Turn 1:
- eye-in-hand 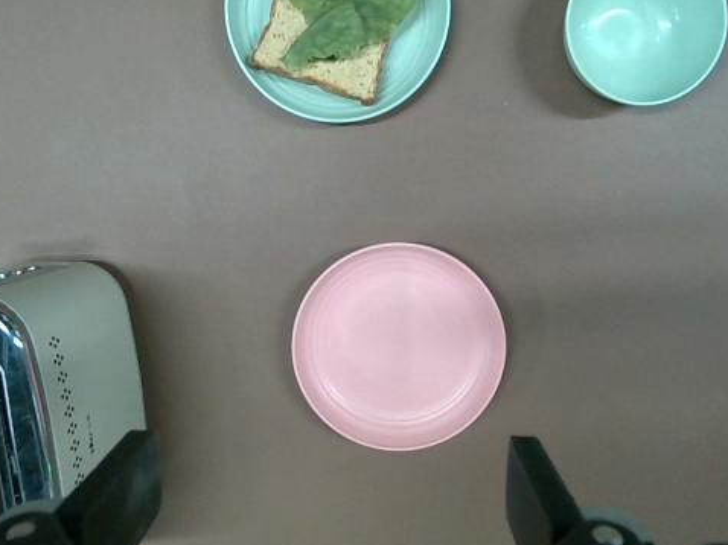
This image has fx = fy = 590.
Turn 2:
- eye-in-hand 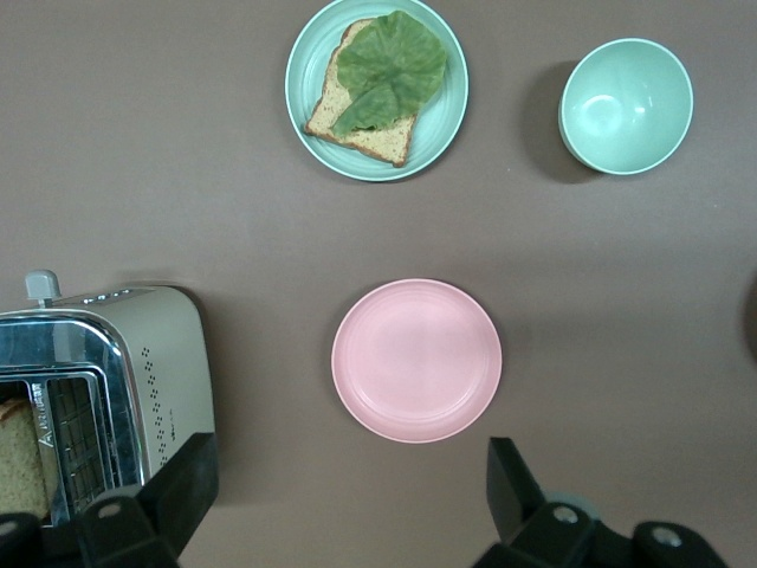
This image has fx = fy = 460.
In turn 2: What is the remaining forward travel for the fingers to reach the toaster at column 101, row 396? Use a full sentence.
Measured along the approach axis, the fingertips are short of the toaster at column 101, row 396 by 8.5 inches.
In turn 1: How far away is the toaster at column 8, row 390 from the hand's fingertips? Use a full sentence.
Measured at the fingertips, my distance to the toaster at column 8, row 390 is 13.1 inches.
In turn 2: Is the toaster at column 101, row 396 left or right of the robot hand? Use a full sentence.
Relative to my fingers, the toaster at column 101, row 396 is on my left.
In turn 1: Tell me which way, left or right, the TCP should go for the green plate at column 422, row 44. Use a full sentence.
For alignment with the green plate at column 422, row 44, the direction of travel is right.
